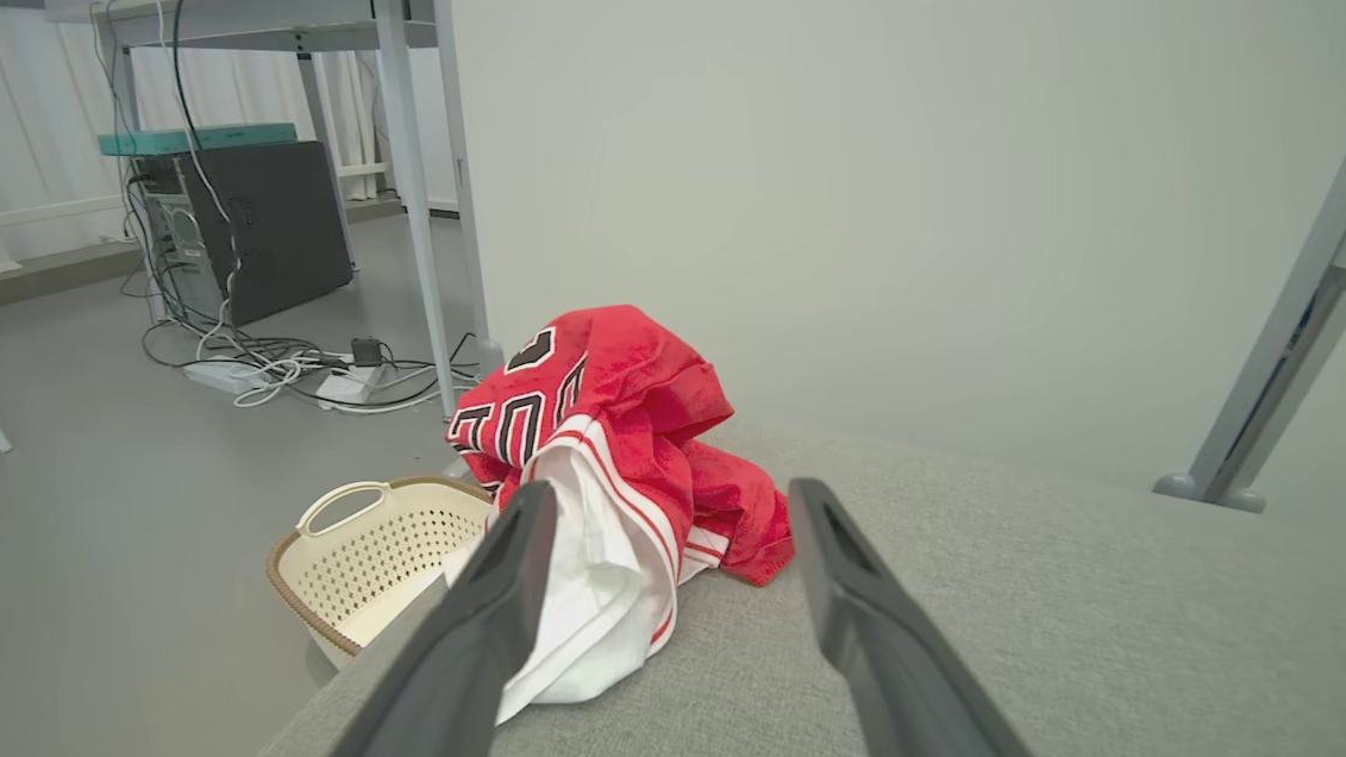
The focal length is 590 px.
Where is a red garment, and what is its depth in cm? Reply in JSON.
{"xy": [607, 385], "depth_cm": 25.9}
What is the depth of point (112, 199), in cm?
203.0
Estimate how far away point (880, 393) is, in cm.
76.2
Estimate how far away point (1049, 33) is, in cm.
53.5
